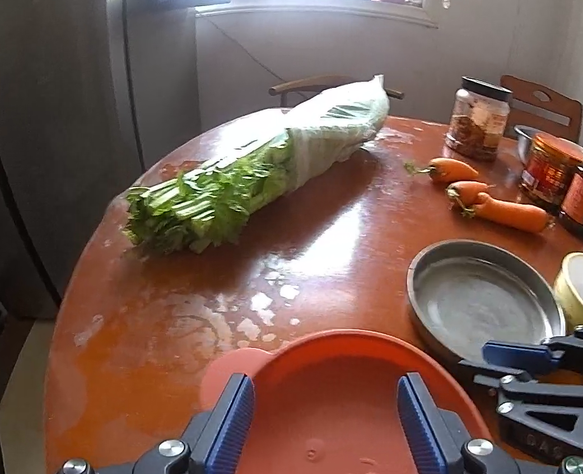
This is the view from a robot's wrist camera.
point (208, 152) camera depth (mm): 491
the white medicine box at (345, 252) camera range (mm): not found
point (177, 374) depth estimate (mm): 201
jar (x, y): (551, 175)
